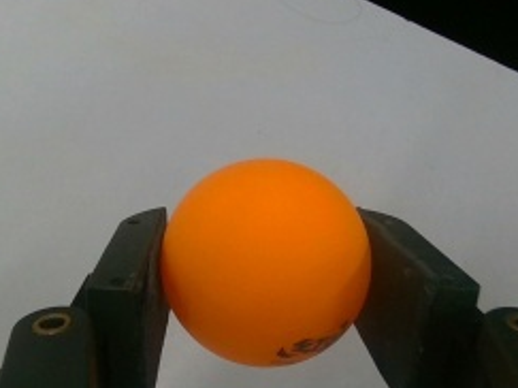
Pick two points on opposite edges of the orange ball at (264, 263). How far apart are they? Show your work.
Actual size: about 4.0 cm
Opposite edges: (160, 263), (369, 263)
Apparent size = 369 - 160 = 209 px
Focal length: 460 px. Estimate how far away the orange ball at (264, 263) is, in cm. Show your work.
Distance = focal length * actual size / apparent size = 460 * 4.0 / 209 = 8.8 cm
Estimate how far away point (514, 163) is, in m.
0.244
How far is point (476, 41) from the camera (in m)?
0.343
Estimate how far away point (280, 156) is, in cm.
22.5
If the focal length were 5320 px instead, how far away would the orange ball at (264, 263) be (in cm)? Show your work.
Distance = focal length * actual size / apparent size = 5320 * 4.0 / 209 = 101.8 cm
